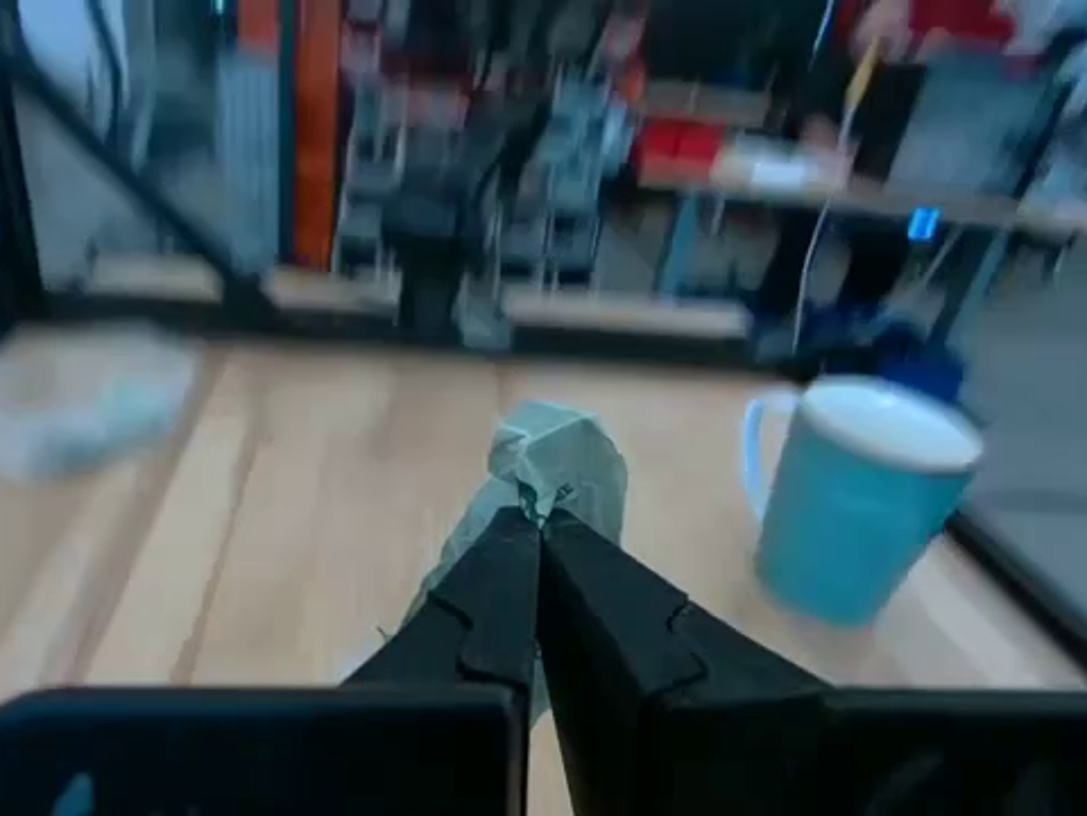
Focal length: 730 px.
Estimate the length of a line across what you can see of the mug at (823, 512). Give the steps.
Physical size ≈ 14.2 cm
Edge pixels: (781, 598), (888, 383)
Size in pixels = sqrt((888 - 781)^2 + (598 - 383)^2) = 240 px
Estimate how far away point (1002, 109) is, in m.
2.13
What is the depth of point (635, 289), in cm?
310.1
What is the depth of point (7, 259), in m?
0.61
